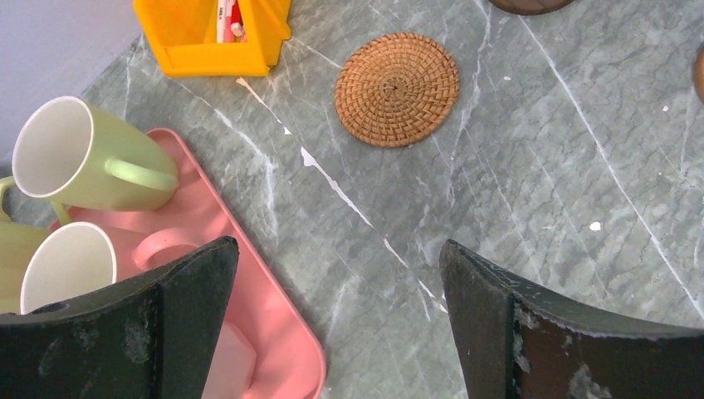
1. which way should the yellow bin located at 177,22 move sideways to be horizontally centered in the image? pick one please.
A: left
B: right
B
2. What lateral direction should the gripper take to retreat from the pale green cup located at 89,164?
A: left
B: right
B
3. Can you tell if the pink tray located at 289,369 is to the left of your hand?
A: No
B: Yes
B
